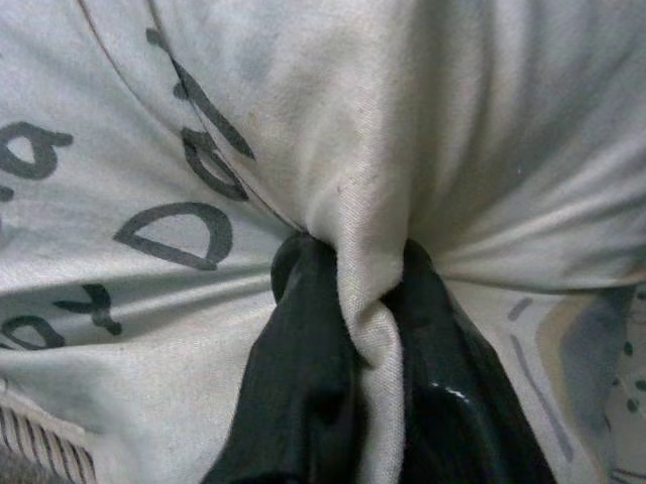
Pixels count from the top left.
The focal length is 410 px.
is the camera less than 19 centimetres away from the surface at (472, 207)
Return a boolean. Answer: True
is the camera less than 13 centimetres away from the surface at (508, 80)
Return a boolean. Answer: True
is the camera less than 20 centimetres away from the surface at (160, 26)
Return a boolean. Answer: True
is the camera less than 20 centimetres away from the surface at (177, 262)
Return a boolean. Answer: True
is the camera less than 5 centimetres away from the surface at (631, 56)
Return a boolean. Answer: False
